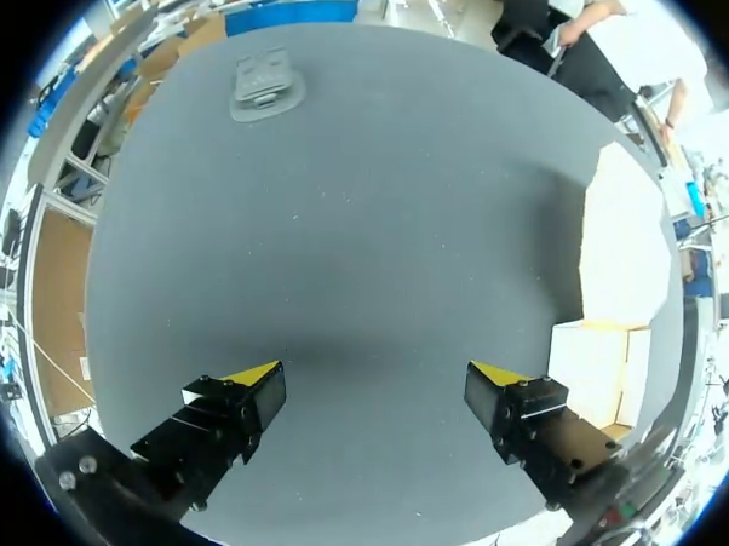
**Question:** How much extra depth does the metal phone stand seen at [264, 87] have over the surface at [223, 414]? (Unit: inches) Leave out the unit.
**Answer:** 5.0

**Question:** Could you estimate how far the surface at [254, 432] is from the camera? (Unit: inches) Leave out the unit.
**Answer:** 2.9

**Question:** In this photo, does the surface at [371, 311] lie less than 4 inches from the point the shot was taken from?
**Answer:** No

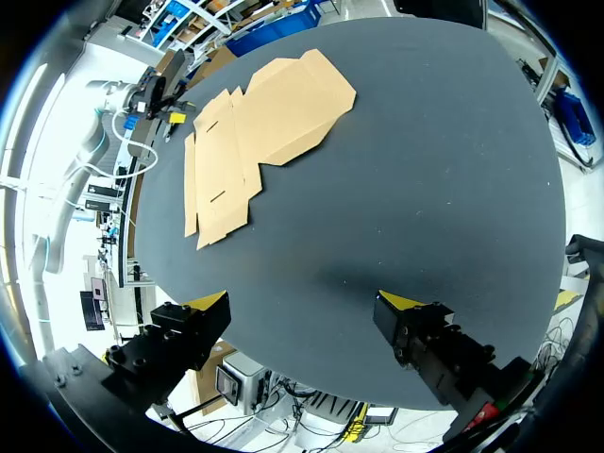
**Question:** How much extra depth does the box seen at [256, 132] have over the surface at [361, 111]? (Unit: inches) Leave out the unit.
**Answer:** 3.2

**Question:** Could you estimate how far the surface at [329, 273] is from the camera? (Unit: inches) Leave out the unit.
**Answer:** 9.0

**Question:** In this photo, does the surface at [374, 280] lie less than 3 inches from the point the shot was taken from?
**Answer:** No

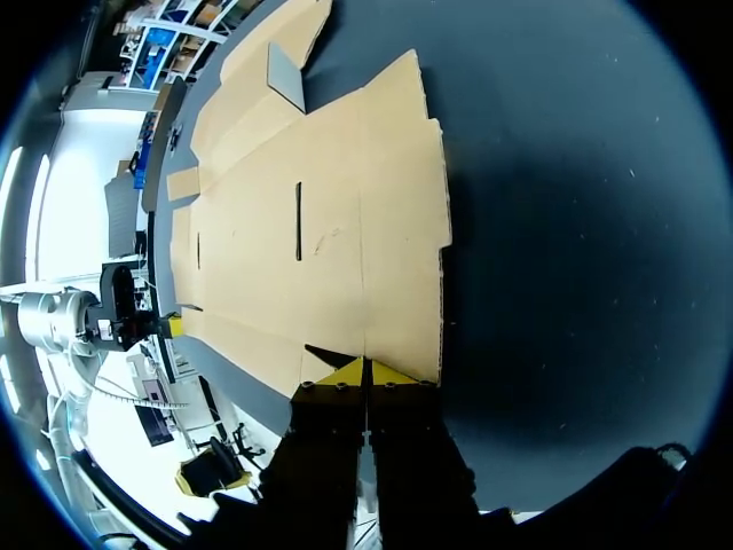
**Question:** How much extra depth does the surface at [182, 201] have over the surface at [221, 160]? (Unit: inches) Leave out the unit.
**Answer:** 3.9

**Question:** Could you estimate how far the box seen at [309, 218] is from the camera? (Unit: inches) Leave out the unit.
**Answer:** 4.8

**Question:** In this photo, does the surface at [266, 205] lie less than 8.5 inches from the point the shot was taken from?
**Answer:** Yes

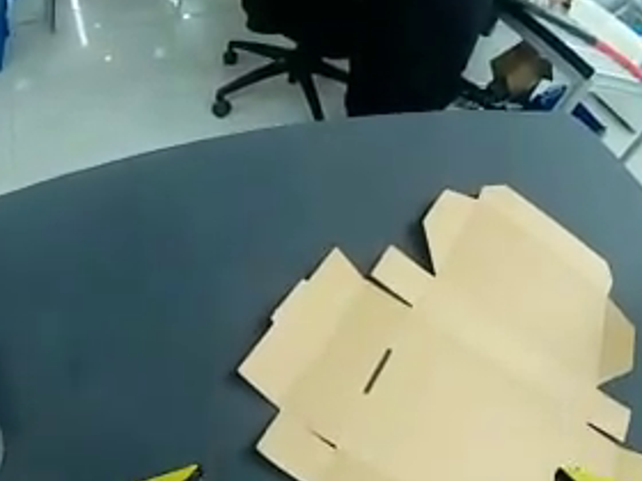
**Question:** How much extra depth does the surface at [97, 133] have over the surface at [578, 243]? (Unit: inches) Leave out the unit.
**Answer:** 37.7

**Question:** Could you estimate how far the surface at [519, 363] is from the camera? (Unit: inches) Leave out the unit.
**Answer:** 15.2

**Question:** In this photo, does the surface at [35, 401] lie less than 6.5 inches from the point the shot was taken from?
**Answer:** No

